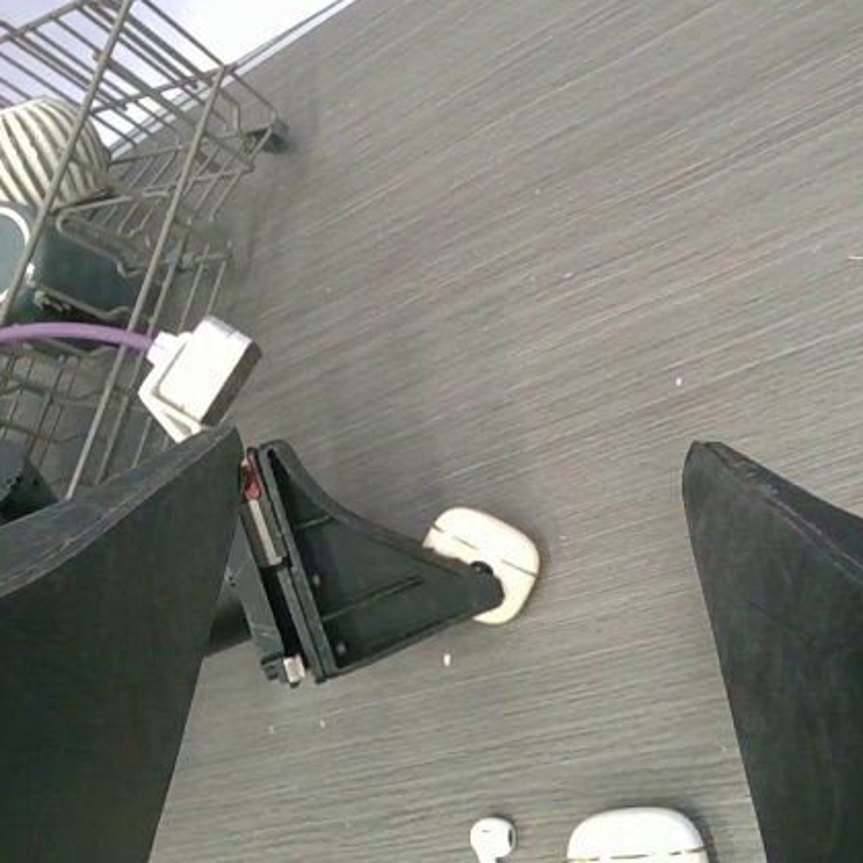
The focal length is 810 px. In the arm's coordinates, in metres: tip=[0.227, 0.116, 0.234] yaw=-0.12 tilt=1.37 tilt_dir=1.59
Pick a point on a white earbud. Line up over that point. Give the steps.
White earbud: pixel (496, 833)
Where the gripper would land: (768, 624)
Gap right in the picture ~ -0.121 m
Gap up in the picture ~ -0.077 m
Picture right, in the arm's axes = (cos(yaw), sin(yaw)) = (cos(-0.12), sin(-0.12)) = (0.993, -0.120)
Picture up, in the arm's axes = (-sin(yaw), cos(yaw)) = (0.120, 0.993)
Move = gap right * picture right + gap up * picture up = -0.121 * (0.993, -0.120) + (-0.077) * (0.120, 0.993) = (-0.129, -0.062) m
Target = tip + move = (0.227, 0.116) + (-0.129, -0.062) = (0.098, 0.054) m
Distance to move = sqrt((-0.129)**2 + (-0.062)**2) = 0.143 m
Lined up before moving (within 0.02 m)? 0.143 >= 0.02, so no
